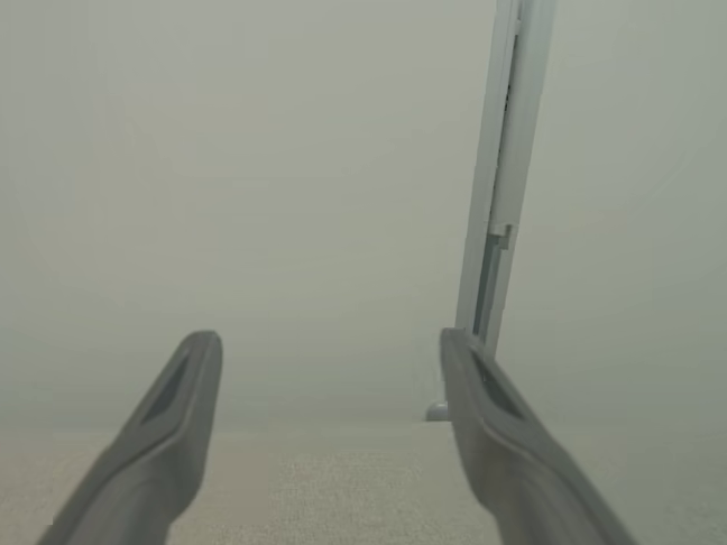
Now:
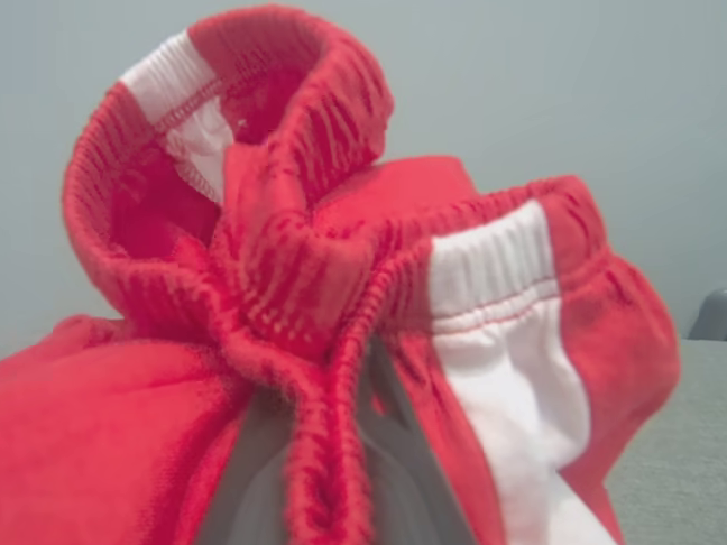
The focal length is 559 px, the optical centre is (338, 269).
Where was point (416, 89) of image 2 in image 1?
[169, 237]
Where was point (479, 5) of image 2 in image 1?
[212, 179]
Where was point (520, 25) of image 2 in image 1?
[244, 194]
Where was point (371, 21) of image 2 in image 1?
[130, 187]
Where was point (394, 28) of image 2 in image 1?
[148, 192]
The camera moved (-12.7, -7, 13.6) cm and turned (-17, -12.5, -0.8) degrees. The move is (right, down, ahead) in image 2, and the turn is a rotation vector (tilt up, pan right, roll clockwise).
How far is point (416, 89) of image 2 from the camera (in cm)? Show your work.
Same point in image 1: (169, 237)
Lens distortion: small
With the camera's turn undone = (169, 237) rotated by (17, 12.5, 0.8) degrees = (292, 65)
Parallax in x = 292 − 416 = -124 px
Pixels from centre = 292 − 338 = -46 px
Depth = (focal length × move right − pixels from centre × move ahead) / parallax = (559 × (-12.7) − (-46) × 13.6) / (-124) = (-7099.3 − (-625.6)) / (-124) = -6473.7 / (-124) = 52.2 cm
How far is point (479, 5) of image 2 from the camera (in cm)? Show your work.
Same point in image 1: (212, 179)
Lens distortion: small
With the camera's turn undone = (212, 179) rotated by (17, 12.5, 0.8) degrees = (333, -2)
Parallax in x = 333 − 479 = -146 px
Pixels from centre = 333 − 338 = -5 px
Depth = (focal length × move right − pixels from centre × move ahead) / parallax = (559 × (-12.7) − (-5) × 13.6) / (-146) = (-7099.3 − (-68)) / (-146) = -7031.3 / (-146) = 48.2 cm
